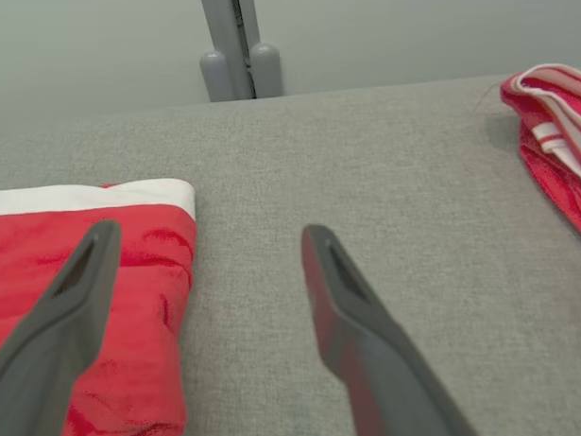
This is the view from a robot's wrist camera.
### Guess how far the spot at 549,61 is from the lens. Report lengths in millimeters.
631 millimeters

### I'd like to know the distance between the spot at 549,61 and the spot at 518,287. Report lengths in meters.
0.499 meters

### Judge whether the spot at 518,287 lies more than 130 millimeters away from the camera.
Yes

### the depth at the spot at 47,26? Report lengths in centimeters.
59.2 centimeters

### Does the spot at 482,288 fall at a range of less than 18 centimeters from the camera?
No

